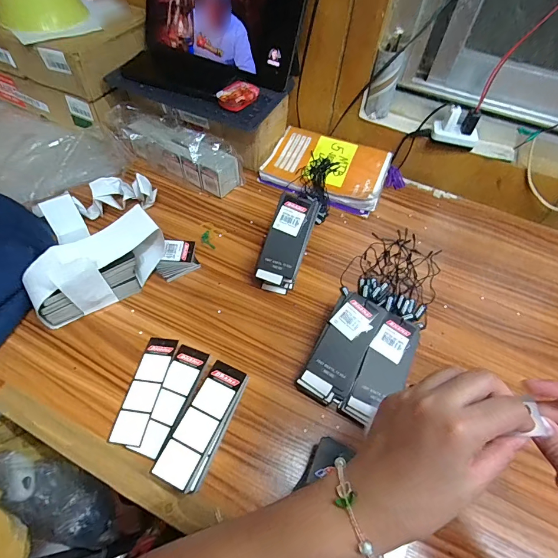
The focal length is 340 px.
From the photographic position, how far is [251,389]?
0.391 meters

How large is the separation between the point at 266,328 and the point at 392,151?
1.333 feet

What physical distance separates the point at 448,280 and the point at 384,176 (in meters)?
0.219

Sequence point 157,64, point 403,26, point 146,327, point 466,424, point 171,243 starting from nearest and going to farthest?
1. point 466,424
2. point 146,327
3. point 171,243
4. point 403,26
5. point 157,64

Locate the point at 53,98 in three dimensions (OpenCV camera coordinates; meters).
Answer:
(-0.392, -0.314, 0.588)

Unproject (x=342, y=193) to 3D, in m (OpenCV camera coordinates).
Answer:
(0.106, -0.142, 0.565)

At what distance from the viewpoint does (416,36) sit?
51.5 centimetres

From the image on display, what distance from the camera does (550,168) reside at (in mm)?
557

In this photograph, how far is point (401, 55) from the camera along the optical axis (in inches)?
20.52

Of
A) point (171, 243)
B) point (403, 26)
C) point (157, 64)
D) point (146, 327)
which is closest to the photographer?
point (146, 327)

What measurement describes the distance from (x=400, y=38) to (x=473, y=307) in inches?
16.72

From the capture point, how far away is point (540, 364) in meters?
0.431

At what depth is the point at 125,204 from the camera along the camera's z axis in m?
0.520

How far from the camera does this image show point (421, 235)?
54.3 centimetres

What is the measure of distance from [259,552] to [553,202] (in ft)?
2.145

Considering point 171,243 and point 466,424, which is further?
point 171,243

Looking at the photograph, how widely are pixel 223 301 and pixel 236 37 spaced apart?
41.9cm

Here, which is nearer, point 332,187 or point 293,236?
point 293,236

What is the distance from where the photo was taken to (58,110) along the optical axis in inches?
23.83

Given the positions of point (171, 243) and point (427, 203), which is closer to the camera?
point (171, 243)

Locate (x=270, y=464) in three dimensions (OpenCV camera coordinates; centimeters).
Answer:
(-0.9, 19.0, 34.6)

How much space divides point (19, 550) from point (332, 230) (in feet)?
1.657

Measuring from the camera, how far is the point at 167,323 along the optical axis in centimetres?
42.9
